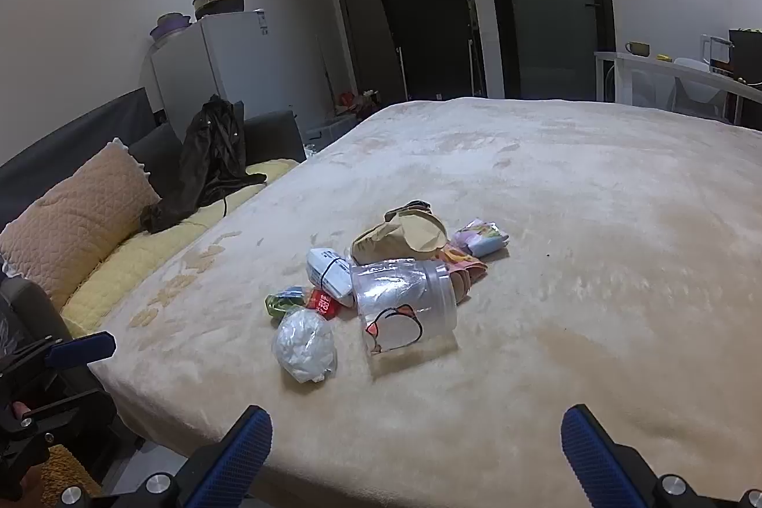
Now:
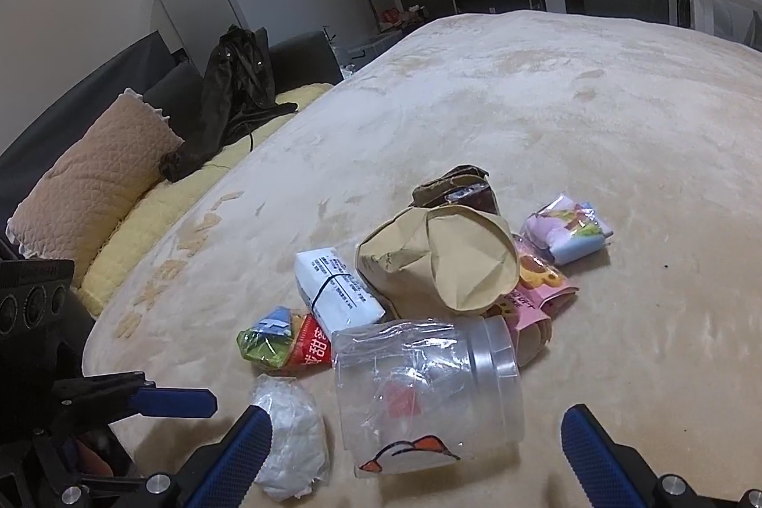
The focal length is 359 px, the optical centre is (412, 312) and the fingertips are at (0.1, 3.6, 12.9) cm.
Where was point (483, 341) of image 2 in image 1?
[431, 268]
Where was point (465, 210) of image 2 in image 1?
[418, 212]
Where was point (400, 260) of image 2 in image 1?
[384, 232]
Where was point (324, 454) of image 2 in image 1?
[333, 355]
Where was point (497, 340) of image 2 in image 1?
[440, 267]
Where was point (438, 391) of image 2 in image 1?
[408, 285]
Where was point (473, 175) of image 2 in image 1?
[421, 205]
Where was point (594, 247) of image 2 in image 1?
[497, 246]
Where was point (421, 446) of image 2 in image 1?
[401, 311]
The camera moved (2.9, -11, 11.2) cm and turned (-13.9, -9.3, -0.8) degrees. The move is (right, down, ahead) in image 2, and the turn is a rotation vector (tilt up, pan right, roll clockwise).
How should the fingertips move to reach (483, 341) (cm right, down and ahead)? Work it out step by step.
In image 1: (431, 268)
Lens distortion: small
Without the rotation = (431, 268) rotated by (13.9, 9.3, 0.8) degrees = (495, 173)
Shift in y = 173 − 341 = -168 px
Pixels from centre = 173 − 312 = -139 px
Depth = (focal length × move down − pixels from centre × move ahead) ÷ shift = (359 × (-11) − (-139) × 11.2) ÷ (-168) = (-3949 − (-1556.8)) ÷ (-168) = -2392.2 ÷ (-168) = 14.2 cm
Right of the camera = (x − centre x) × depth ÷ focal length = (483 − 412) × 14.2 ÷ 359 = 2.8 cm
Down from the camera = (y − centre y) × depth ÷ focal length = (341 − 312) × 14.2 ÷ 359 = 1.1 cm
From the fingertips = (right, down, depth) − fingertips = (2.8, 1.1, 14.2) − (0.1, 3.6, 12.9) = (2.7, -2.5, 1.3) cm
Between the fingers? no
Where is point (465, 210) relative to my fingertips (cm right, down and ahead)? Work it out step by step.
In image 1: (418, 212)
Lens distortion: small
Without the rotation = (418, 212) rotated by (13.9, 9.3, 0.8) degrees = (483, 107)
Shift in y = 107 − 210 = -103 px
Pixels from centre = 107 − 312 = -205 px
Depth = (focal length × move down − pixels from centre × move ahead) ÷ shift = (359 × (-11) − (-205) × 11.2) ÷ (-103) = (-3949 − (-2296)) ÷ (-103) = -1653 ÷ (-103) = 16.0 cm
Right of the camera ≈ 2.4 cm
Down from the camera ≈ -4.7 cm
From the fingertips = (right, down, depth) − fingertips = (2.4, -4.7, 16.0) − (0.1, 3.6, 12.9) = (2.3, -8.3, 3.1) cm
Between the fingers? no
